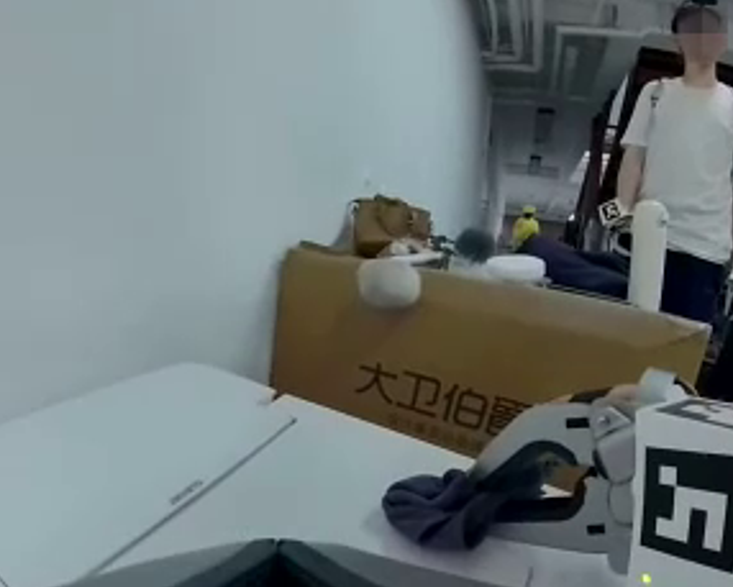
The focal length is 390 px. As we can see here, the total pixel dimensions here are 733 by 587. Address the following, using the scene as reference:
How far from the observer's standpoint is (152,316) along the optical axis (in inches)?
20.63

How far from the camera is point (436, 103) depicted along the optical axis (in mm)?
1991

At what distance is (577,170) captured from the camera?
4.258m

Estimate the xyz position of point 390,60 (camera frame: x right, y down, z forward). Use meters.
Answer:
(0.111, -0.830, 1.332)

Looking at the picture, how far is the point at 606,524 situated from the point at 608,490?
0.080 ft

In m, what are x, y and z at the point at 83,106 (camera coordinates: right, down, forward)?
(-0.332, -0.248, 0.383)

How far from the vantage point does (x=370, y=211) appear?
44.13 inches

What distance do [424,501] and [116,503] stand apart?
0.215 m

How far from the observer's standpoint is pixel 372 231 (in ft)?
3.579

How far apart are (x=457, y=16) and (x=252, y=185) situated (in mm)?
2475

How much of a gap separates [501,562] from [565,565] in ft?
0.186

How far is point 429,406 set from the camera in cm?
71.4

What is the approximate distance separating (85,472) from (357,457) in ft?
0.779

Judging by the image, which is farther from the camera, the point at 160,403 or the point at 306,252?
the point at 306,252

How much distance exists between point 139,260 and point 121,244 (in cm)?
3.7

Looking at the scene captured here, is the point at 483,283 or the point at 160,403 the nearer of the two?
the point at 160,403

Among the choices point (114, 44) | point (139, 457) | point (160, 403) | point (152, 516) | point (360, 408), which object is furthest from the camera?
point (360, 408)

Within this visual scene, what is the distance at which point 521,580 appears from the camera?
226 mm

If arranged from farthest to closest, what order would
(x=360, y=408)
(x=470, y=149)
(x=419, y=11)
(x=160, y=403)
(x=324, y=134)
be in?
(x=470, y=149)
(x=419, y=11)
(x=324, y=134)
(x=360, y=408)
(x=160, y=403)

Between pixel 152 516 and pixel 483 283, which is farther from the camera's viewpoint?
pixel 483 283

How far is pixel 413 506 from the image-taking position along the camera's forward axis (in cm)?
24.8

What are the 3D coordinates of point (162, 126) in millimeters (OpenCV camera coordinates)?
(-284, -255, 504)

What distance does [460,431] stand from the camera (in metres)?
0.695
